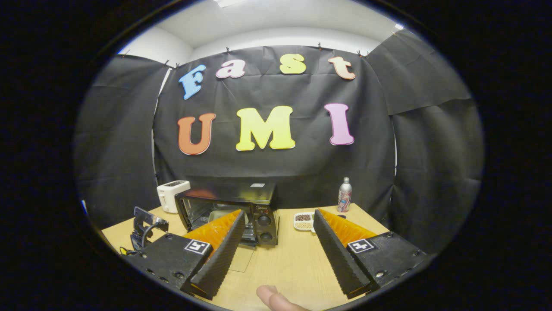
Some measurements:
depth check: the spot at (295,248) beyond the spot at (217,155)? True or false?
False.
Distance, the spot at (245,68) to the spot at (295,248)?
About 120.6 cm.
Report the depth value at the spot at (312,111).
About 77.7 cm.
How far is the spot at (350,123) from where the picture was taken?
About 75.9 cm.
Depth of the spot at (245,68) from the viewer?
About 79.7 cm.
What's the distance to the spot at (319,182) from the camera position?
About 78.2 cm.
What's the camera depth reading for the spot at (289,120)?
About 78.7 cm.
